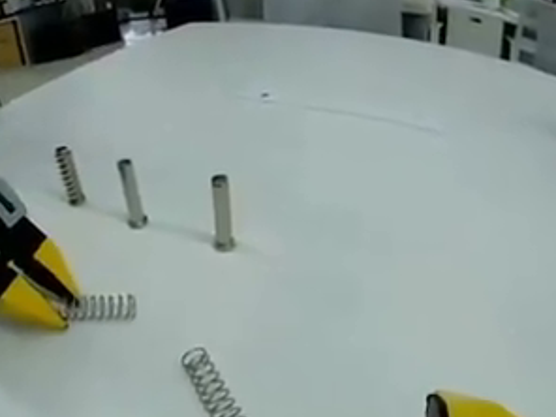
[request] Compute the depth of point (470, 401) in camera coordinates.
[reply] 76 mm
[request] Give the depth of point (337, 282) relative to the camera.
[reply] 269 mm
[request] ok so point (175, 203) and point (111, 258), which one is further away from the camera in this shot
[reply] Point (175, 203)
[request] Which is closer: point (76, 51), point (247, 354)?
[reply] Point (247, 354)
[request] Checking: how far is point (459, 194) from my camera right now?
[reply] 365 mm
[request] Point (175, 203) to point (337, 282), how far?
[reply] 159 mm
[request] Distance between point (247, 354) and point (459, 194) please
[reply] 264 mm
